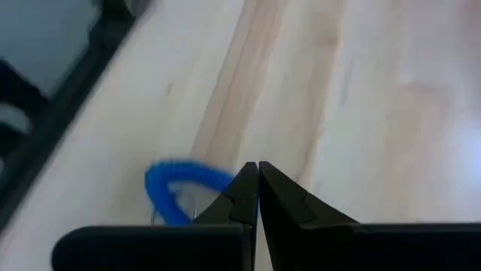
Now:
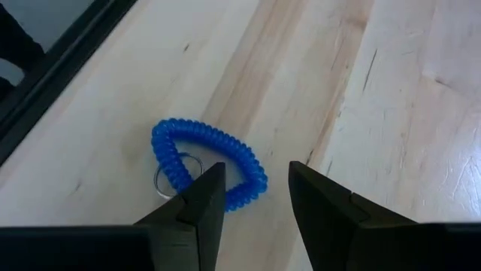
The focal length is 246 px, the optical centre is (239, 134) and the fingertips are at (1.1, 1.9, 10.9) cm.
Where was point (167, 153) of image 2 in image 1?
[160, 195]
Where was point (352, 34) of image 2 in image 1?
[324, 53]
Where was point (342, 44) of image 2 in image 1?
[316, 64]
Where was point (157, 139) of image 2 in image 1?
[150, 182]
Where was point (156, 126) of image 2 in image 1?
[148, 171]
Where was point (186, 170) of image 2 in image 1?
[179, 209]
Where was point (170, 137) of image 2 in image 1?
[162, 178]
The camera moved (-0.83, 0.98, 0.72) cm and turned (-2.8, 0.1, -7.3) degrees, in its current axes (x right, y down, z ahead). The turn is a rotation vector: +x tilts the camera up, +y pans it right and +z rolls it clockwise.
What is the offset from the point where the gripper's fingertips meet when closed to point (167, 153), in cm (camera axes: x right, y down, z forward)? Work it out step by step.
Same point in image 1: (160, 195)
Lens distortion: small
Without the rotation = (160, 195) rotated by (2.8, -0.1, 7.3) degrees = (154, 172)
Parallax in y = 172 - 153 = 19 px
Pixels from centre = 172 - 134 = 38 px
Depth = (focal length × move down - pixels from centre × move ahead) / parallax = (246 × 0.98 - 38 × 0.72) / 19 = (241.08 - 27.36) / 19 = 213.72 / 19 = 11.2 cm
Right of the camera = (x - centre x) × depth / focal length = (167 - 239) × 11.2 / 246 = -3.3 cm
Down from the camera = (y - centre y) × depth / focal length = (153 - 134) × 11.2 / 246 = 0.9 cm
From the fingertips = (right, down, depth) - fingertips = (-3.3, 0.9, 11.2) - (1.1, 1.9, 10.9) = (-4.4, -1.0, 0.3) cm
Between the fingers? maybe
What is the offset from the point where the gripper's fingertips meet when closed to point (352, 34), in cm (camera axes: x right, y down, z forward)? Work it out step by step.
Same point in image 1: (324, 53)
Lens distortion: small, but the shift is too small to rely on once the turn is undone
Depth ≈ 17.1 cm
Right of the camera = (x - centre x) × depth / focal length = (352 - 239) × 17.1 / 246 = 7.9 cm
Down from the camera = (y - centre y) × depth / focal length = (34 - 134) × 17.1 / 246 = -7.0 cm
From the fingertips = (right, down, depth) - fingertips = (7.9, -7.0, 17.1) - (1.1, 1.9, 10.9) = (6.8, -8.9, 6.2) cm
Between the fingers? no
